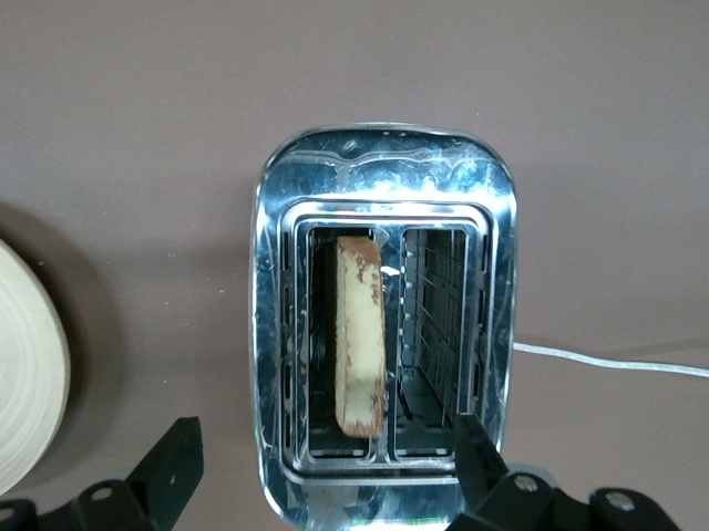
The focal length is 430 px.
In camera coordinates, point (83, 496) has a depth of 103 mm.
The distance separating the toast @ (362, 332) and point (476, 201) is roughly 98 mm.
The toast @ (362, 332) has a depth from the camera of 203 mm.
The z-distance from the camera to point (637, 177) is 418 mm.
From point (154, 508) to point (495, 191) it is 209 mm.
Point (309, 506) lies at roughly 259 mm from the camera.
